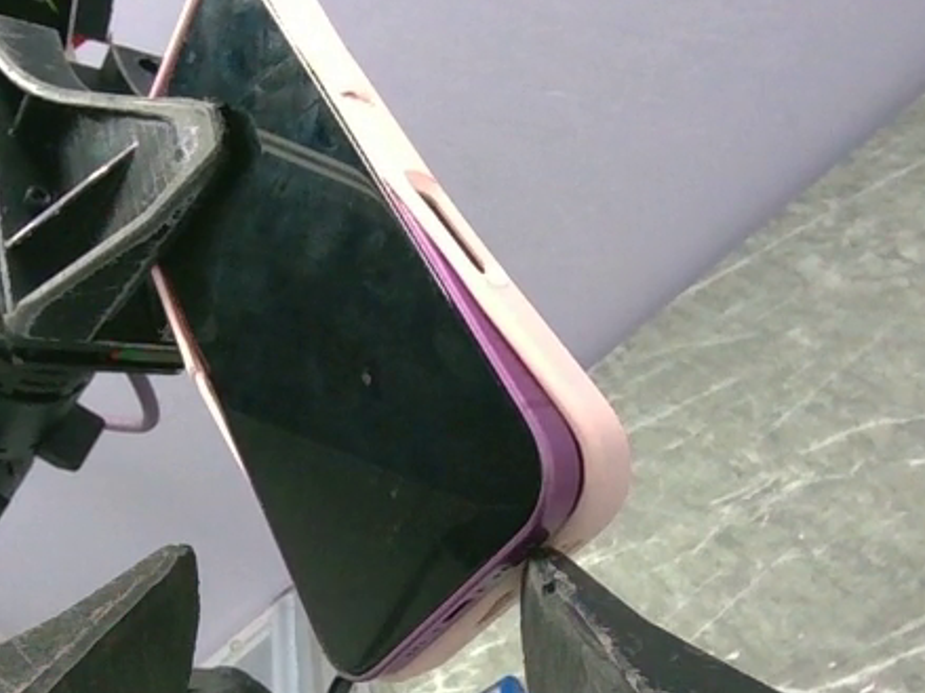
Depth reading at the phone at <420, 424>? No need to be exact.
Roughly 6 in.
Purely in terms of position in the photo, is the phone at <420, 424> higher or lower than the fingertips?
Higher.
